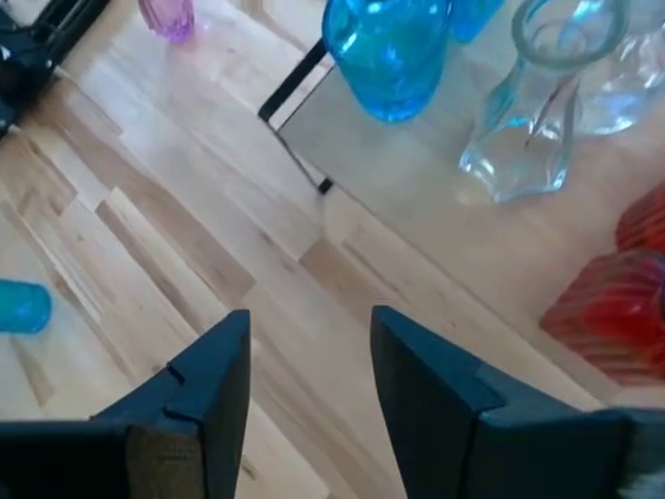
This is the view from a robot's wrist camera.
**Question:** For someone facing the camera, would it be right to tell them the red vase near x=625, y=316 is on their right compared to the blue vase near x=385, y=35?
**Answer:** No

**Question:** Which way does the blue vase near x=385, y=35 slide in the picture if it's pulled toward the red vase near x=625, y=316, left or right?
**Answer:** Right

